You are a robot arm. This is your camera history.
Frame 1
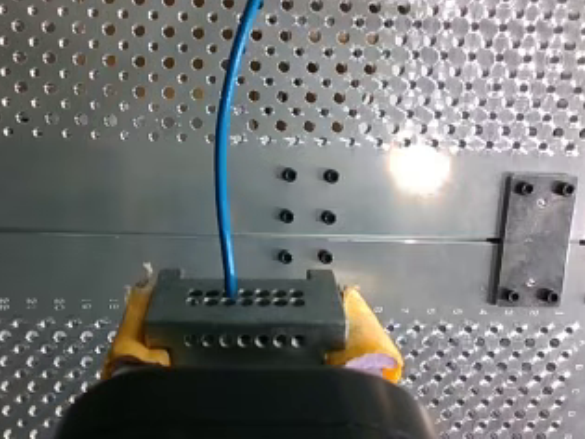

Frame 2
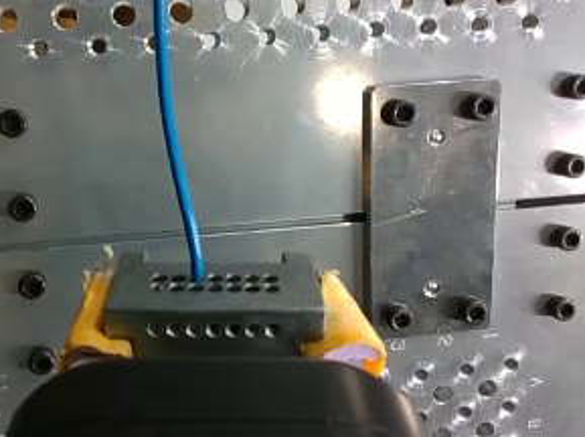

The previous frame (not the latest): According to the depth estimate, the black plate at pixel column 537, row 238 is 414 millimeters from the camera.
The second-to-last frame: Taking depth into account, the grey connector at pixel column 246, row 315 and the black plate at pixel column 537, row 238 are 373 millimeters apart.
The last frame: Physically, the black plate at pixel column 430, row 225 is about 99 millimeters in length.
